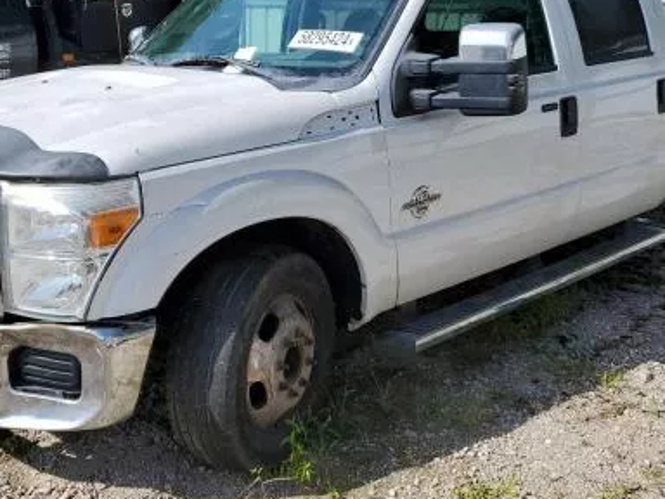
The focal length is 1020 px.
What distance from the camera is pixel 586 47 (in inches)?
196

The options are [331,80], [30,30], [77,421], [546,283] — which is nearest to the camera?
[77,421]

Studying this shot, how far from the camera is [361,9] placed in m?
4.24

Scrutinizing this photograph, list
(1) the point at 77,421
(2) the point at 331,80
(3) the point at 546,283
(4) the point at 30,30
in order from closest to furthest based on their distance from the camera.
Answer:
(1) the point at 77,421 < (2) the point at 331,80 < (3) the point at 546,283 < (4) the point at 30,30

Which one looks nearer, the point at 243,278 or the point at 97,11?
the point at 243,278

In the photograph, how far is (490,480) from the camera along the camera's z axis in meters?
3.86

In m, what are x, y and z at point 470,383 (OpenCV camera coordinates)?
(0.62, 0.61, 4.66)

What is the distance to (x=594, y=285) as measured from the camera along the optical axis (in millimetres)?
6076

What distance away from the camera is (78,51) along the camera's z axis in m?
9.25

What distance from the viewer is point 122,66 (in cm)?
458

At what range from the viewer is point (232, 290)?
3572mm

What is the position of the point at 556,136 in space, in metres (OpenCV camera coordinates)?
(1.04, -0.53, 4.75)

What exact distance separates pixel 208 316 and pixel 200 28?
1.70 m

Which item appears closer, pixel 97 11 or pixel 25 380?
pixel 25 380

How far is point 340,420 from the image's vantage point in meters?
4.24

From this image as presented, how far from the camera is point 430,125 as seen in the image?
413cm

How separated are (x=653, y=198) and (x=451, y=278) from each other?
1.85 m

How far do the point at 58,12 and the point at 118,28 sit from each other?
0.57m

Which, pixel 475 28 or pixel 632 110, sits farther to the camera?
pixel 632 110

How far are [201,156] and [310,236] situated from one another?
0.69 meters

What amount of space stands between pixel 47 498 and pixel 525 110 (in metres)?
2.38

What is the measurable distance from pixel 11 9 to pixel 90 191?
6224mm

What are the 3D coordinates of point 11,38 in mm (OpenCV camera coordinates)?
(-2774, -1816, 8686)
